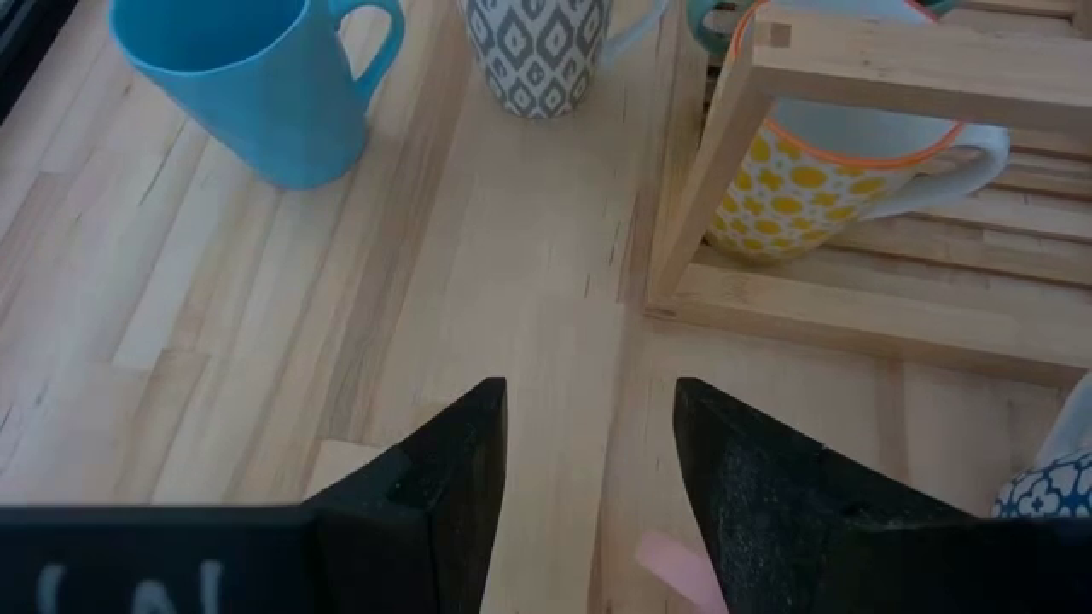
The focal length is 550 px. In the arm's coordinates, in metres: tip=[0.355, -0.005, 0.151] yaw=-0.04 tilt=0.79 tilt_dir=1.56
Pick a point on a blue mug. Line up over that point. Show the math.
Blue mug: pixel (256, 77)
Going straight down, the gripper lands at: (581, 501)
Gap right in the picture ≈ -0.136 m
Gap up in the picture ≈ 0.159 m
Picture right, in the arm's axes = (cos(yaw), sin(yaw)) = (cos(-0.04), sin(-0.04)) = (0.999, -0.040)
Picture up, in the arm's axes = (-sin(yaw), cos(yaw)) = (0.040, 0.999)
Move = gap right × picture right + gap up × picture up = -0.136 × (0.999, -0.040) + 0.159 × (0.040, 0.999) = (-0.130, 0.164) m
Target = tip + move = (0.355, -0.005) + (-0.130, 0.164) = (0.225, 0.159) m
Distance to move = √((-0.130)² + 0.164²) = 0.209 m
Lined up before the move (within 0.02 m)? 0.209 ≥ 0.02, so no
